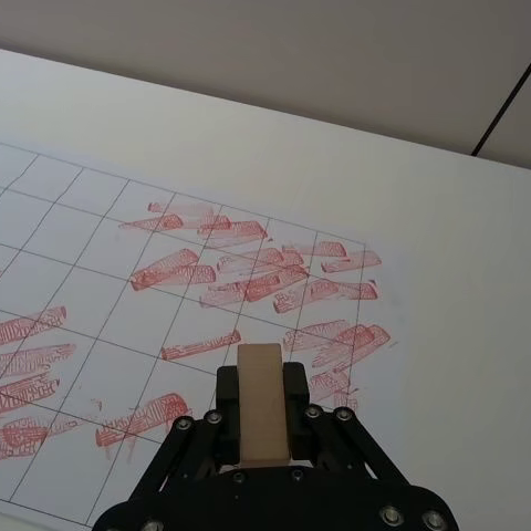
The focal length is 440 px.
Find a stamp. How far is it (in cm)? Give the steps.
Pixel: (261, 402)
Endpoints: (239, 405), (284, 404)
Size in pixels = sqrt((284 - 239)^2 + (405 - 404)^2) = 45 px
Physical size ≈ 1.6 cm
Depth = focal length * physical size / size in pixels = 440 * 1.6 / 45 = 15.6 cm
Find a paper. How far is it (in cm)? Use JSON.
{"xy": [63, 232], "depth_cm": 26.7}
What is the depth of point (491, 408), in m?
0.25
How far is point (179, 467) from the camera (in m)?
0.12
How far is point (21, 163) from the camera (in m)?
0.29
